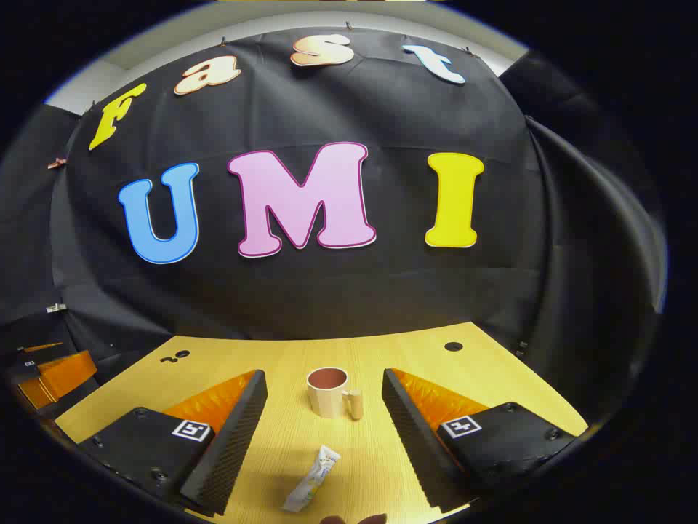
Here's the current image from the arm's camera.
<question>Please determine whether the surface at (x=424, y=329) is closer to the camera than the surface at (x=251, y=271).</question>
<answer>no</answer>
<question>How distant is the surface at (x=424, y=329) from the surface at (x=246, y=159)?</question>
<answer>It's about 72.9 cm.</answer>
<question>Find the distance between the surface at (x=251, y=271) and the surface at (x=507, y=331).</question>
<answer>The distance is about 90.9 cm.</answer>
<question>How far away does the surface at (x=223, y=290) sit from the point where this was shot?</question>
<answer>Roughly 59.2 cm.</answer>
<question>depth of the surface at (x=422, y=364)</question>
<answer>Roughly 49.2 cm.</answer>
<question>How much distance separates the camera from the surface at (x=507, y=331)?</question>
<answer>The camera is 69.9 cm from the surface at (x=507, y=331).</answer>
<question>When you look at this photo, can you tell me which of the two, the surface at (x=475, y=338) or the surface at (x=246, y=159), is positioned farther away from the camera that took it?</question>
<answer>The surface at (x=475, y=338) is farther.</answer>
